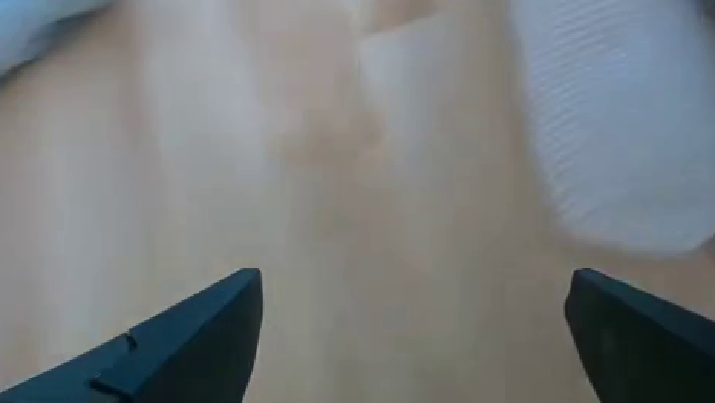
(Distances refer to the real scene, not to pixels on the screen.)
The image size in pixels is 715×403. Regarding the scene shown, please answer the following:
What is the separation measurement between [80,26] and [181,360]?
23.0 centimetres

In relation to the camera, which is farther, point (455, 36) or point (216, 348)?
point (455, 36)

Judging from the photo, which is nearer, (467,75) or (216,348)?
(216,348)

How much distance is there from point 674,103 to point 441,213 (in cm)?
8.0

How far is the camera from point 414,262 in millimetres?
174

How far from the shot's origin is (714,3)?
19.5cm

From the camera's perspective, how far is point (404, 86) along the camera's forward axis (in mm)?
202

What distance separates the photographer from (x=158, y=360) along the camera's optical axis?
6.6 cm

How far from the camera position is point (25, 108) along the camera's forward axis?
0.230 m

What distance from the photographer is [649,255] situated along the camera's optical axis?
0.531 ft

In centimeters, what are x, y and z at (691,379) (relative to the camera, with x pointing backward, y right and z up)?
(-6.8, 4.8, -2.6)

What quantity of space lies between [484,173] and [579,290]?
0.088 meters

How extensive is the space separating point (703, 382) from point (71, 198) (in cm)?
21.9

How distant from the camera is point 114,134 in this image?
216mm

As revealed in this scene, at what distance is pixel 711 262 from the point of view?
15.8cm

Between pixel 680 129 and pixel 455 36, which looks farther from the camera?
pixel 455 36

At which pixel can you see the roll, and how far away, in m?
(628, 121), 0.138 m

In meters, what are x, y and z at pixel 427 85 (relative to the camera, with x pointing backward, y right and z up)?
(-0.201, 0.029, 0.047)
